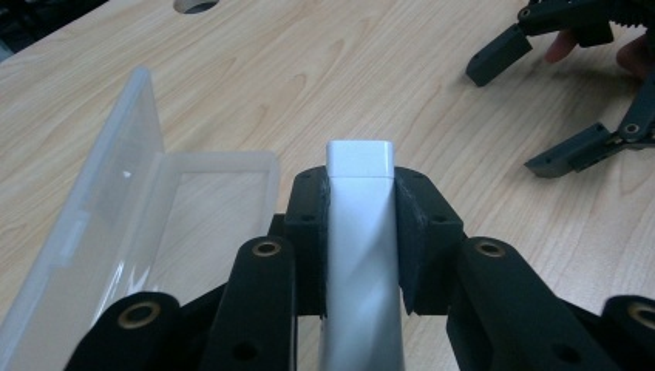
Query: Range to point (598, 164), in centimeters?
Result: ~20.2 cm
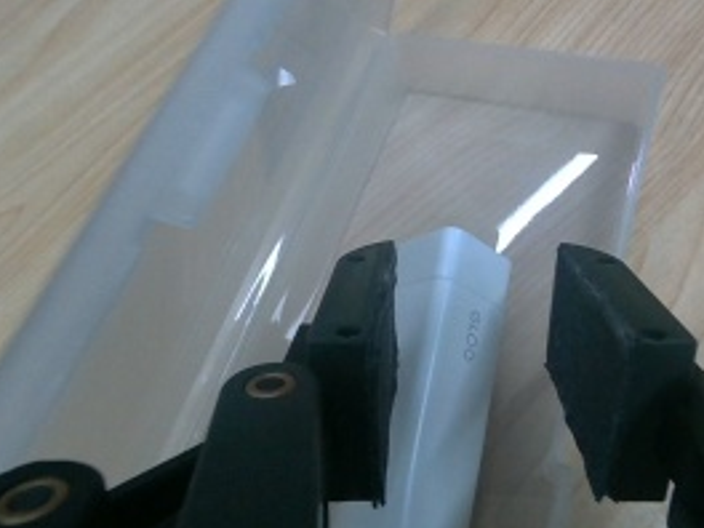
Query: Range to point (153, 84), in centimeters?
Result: ~20.2 cm
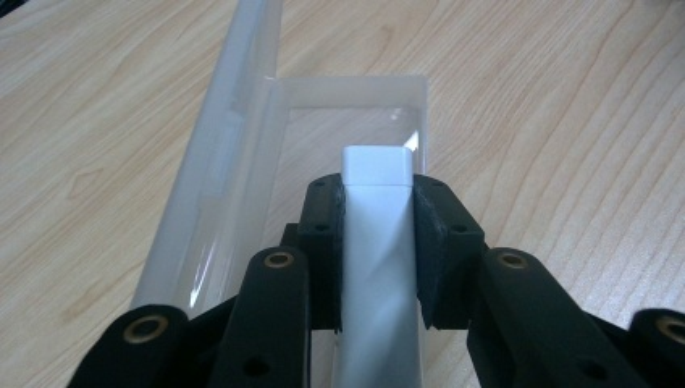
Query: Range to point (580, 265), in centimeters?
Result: ~13.1 cm
